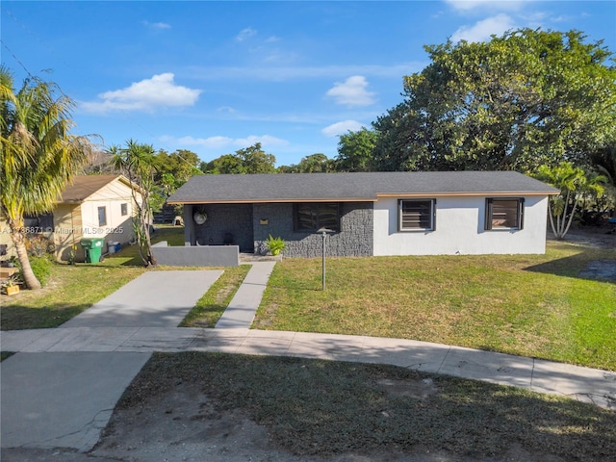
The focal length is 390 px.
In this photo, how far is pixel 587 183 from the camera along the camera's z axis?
58.3ft

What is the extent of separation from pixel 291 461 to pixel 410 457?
1103 mm

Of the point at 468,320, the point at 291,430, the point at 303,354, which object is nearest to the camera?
the point at 291,430

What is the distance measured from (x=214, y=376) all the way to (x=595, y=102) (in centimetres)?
2429

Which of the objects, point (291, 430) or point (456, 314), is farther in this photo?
point (456, 314)

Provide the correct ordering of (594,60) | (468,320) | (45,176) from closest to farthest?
(468,320) < (45,176) < (594,60)

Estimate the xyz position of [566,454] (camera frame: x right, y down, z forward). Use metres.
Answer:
(2.39, 2.07, 3.65)

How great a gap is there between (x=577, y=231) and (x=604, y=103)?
6940 mm

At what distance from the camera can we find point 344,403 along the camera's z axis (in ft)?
15.2

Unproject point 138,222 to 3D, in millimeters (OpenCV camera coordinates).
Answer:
(-5921, -285, 13742)

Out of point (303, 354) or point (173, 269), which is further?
point (173, 269)

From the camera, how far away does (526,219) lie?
1468cm

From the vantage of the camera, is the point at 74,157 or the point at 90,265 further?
the point at 90,265

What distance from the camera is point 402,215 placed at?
14.6 m

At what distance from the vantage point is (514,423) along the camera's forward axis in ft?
13.8

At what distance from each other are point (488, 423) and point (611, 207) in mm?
23841

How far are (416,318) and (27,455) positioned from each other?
6363 millimetres

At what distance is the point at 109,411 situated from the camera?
4.58 metres

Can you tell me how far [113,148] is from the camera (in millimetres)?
11734

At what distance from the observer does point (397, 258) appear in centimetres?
1425

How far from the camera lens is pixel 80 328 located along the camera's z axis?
24.4ft

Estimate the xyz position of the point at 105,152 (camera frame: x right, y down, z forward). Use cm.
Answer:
(-610, -236, 1188)

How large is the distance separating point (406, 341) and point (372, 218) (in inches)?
322
